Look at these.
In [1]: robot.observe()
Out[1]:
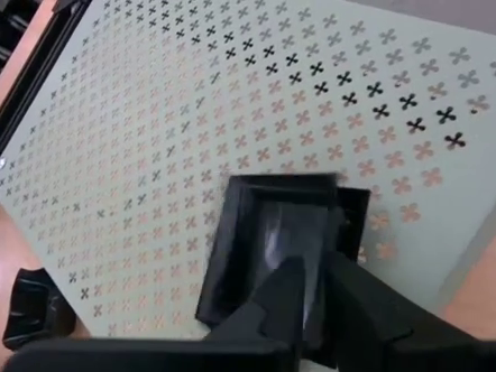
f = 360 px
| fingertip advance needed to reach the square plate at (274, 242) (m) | 0.015 |
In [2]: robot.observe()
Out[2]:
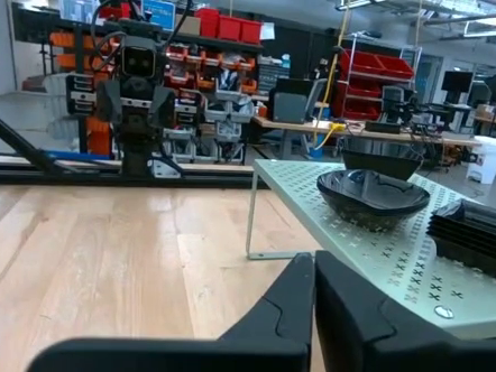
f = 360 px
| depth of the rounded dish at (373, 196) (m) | 0.285 |
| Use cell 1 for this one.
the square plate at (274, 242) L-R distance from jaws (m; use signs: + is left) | +0.011 |
